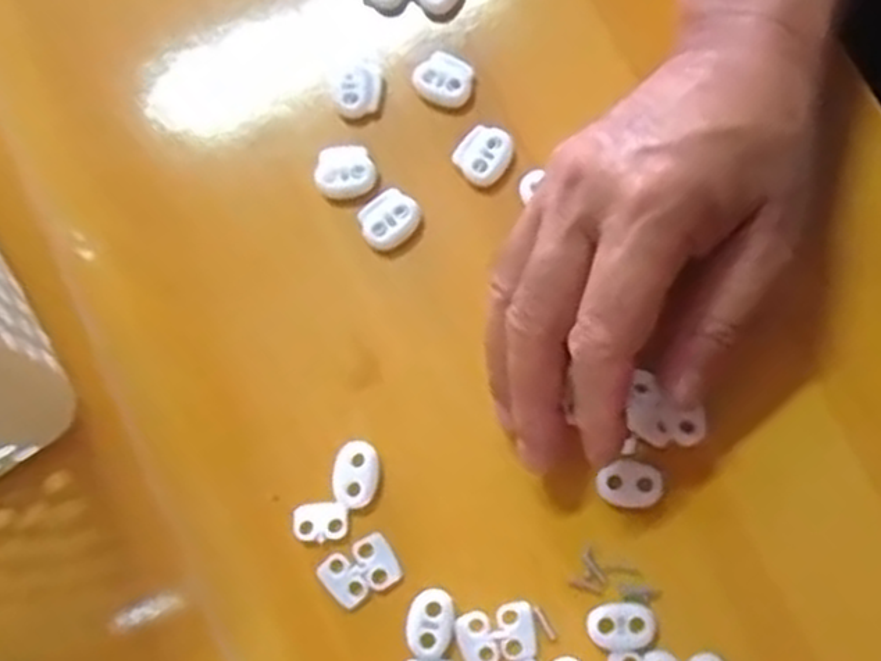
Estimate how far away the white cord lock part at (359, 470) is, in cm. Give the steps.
Opposite edges: (356, 439), (356, 510)
True span ~ 2.5 cm
Span in pixels = 510 - 439 = 71 px
Focal length ~ 1030 px
Depth = focal length * true span / span in pixels = 1030 * 2.5 / 71 = 36.3 cm
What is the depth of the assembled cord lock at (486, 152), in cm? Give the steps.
Opposite edges: (505, 130), (466, 180)
True span ~ 2.3 cm
Span in pixels = sqrt((505 - 466)**2 + (180 - 130)**2) = 63 px
Depth = focal length * true span / span in pixels = 1030 * 2.3 / 63 = 37.6 cm
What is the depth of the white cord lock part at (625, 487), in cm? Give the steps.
Opposite edges: (595, 484), (664, 484)
True span ~ 2.4 cm
Span in pixels = 664 - 595 = 69 px
Depth = focal length * true span / span in pixels = 1030 * 2.4 / 69 = 35.8 cm
